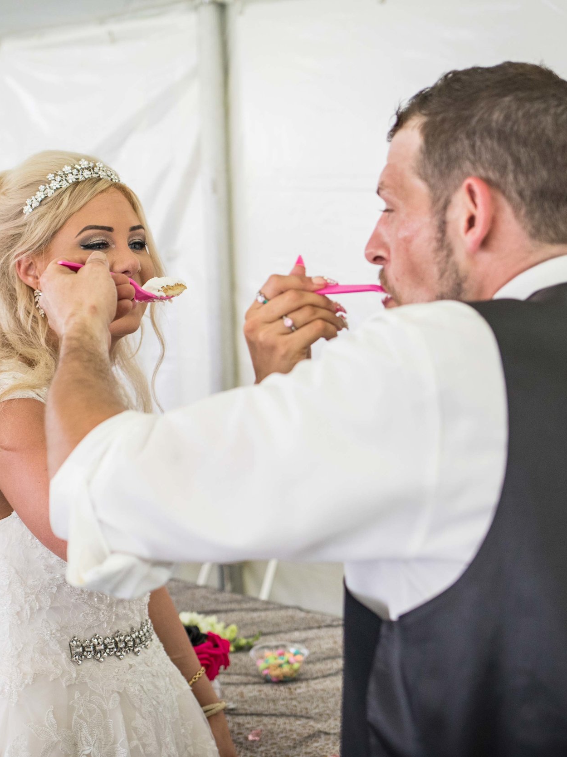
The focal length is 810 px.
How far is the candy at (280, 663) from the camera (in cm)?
255.7
